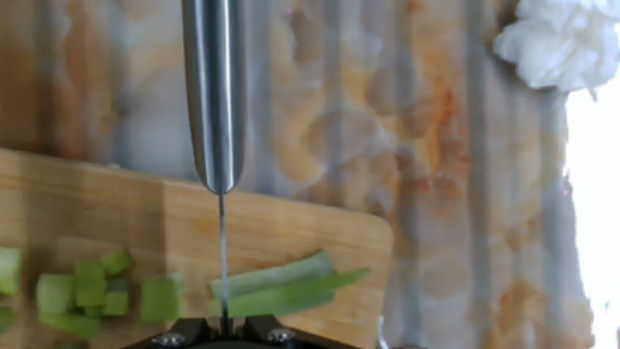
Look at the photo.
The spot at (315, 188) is 0 millimetres above the counter.
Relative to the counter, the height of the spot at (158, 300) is 17 millimetres.
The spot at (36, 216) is 16 millimetres above the counter.
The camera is 353 millimetres above the counter.
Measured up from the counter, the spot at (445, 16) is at 0 millimetres.
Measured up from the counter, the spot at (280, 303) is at 21 millimetres.
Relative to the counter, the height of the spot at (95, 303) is 29 millimetres.
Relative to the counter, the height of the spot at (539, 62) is 16 millimetres.
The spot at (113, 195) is 15 millimetres above the counter.
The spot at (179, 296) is 16 millimetres above the counter.
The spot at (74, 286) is 26 millimetres above the counter.
